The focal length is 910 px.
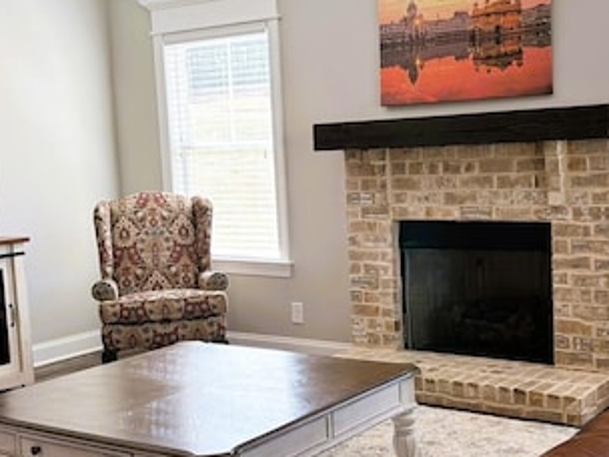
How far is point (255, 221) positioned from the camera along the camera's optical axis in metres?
5.80

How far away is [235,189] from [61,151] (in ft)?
3.88

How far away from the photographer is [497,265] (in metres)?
4.73

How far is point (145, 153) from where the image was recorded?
6.28 metres

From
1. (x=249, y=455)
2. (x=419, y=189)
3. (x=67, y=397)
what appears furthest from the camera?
(x=419, y=189)

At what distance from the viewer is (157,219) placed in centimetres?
559

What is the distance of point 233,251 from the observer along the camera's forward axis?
19.5ft

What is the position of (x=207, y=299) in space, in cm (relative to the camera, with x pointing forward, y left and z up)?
(516, 55, -40)

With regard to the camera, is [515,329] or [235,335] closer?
[515,329]

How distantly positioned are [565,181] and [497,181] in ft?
1.19

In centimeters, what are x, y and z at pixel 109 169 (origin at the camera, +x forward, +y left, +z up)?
(636, 135, 41)

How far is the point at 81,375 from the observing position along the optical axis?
3404mm

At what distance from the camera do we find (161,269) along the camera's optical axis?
18.2 feet

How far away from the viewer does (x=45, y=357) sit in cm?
583

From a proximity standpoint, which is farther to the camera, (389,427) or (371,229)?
(371,229)

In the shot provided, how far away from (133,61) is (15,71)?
836 millimetres

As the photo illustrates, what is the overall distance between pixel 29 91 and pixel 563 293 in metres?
3.51

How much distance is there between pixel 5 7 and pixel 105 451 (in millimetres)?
3845

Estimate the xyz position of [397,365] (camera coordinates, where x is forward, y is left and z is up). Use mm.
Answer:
(3212, -330, -486)

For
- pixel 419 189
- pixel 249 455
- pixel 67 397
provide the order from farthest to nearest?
pixel 419 189 → pixel 67 397 → pixel 249 455

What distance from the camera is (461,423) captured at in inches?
162

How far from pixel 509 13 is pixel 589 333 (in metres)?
1.63
